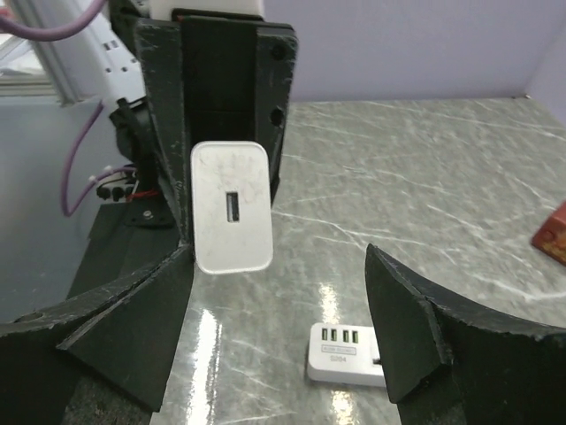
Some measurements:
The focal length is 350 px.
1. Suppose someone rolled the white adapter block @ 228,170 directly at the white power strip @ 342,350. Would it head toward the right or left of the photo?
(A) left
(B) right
B
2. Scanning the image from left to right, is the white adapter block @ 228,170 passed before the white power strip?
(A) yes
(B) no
A
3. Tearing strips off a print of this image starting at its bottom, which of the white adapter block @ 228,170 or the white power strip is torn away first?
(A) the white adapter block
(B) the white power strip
B
